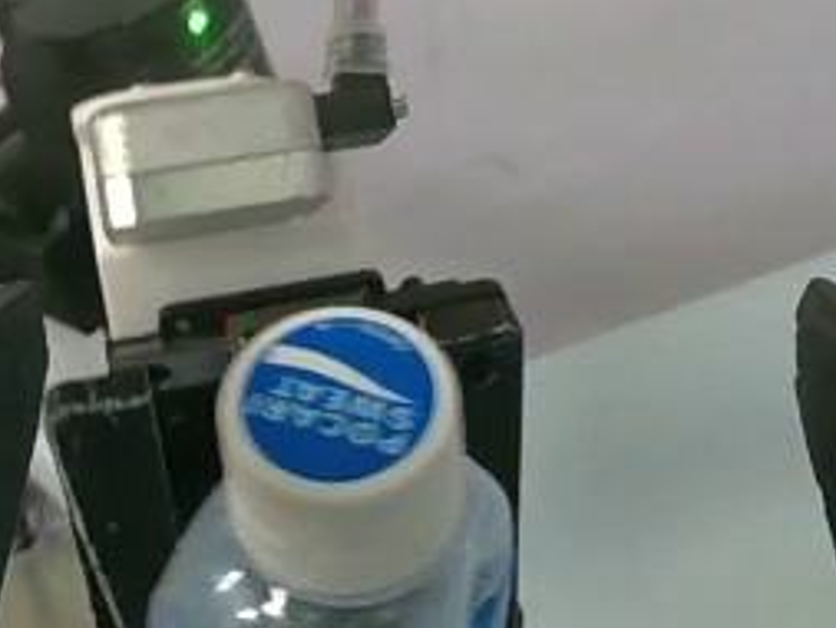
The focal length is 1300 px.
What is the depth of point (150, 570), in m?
0.271
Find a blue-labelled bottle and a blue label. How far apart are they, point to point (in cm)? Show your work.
Blue-labelled bottle: at (328, 616), depth ≈ 18.3 cm
Blue label: at (335, 391), depth ≈ 17.7 cm
Offset across the image ≈ 3.3 cm
Depth offset = 18.3 − 17.7 = 0.6 cm
Straight-line distance = √(offset across the image² + depth offset²) = √(3.3² + 0.6²) = 3.4 cm
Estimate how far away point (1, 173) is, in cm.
39.6
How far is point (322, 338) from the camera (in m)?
0.182
